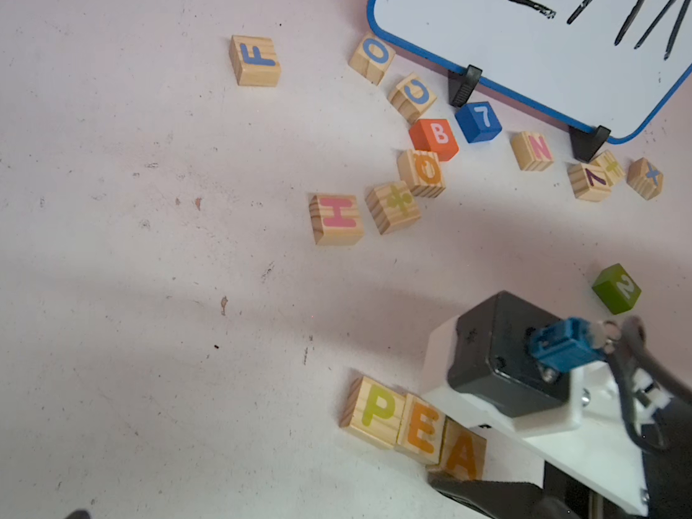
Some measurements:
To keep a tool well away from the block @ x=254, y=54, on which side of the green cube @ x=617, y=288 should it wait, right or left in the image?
right
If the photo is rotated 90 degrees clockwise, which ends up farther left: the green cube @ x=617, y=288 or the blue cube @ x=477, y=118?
the green cube
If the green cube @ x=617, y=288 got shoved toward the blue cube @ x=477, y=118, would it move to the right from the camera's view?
no
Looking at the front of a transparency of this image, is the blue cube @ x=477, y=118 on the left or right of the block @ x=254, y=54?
right
